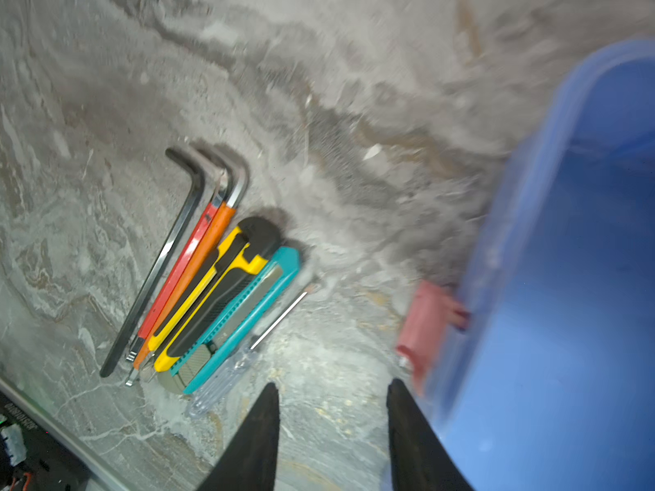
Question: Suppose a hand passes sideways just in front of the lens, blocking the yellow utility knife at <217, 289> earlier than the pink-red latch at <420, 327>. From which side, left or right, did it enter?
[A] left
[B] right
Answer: [A] left

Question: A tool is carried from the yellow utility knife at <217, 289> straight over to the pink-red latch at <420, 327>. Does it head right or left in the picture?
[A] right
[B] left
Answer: [A] right

